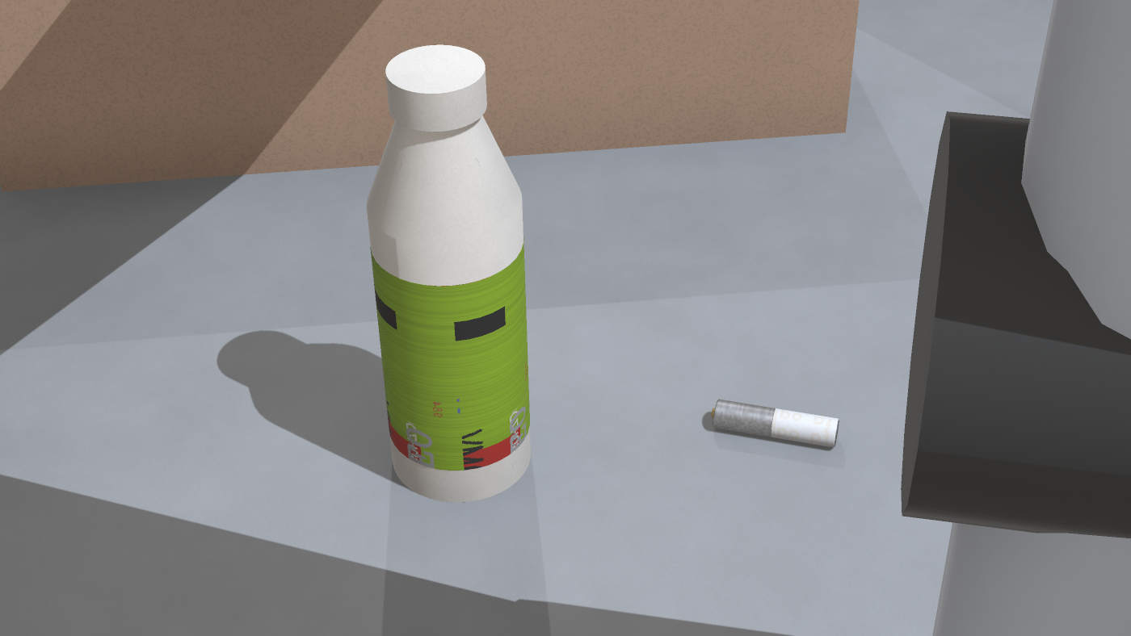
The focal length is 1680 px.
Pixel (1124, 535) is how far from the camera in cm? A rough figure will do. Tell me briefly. Roughly 33cm from the viewpoint.
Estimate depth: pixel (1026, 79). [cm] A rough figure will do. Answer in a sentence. Its depth is about 81cm.
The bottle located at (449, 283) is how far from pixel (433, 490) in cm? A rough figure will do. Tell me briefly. Best guess: 9cm.
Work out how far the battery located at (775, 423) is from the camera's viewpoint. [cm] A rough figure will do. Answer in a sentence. I'd say 60cm.
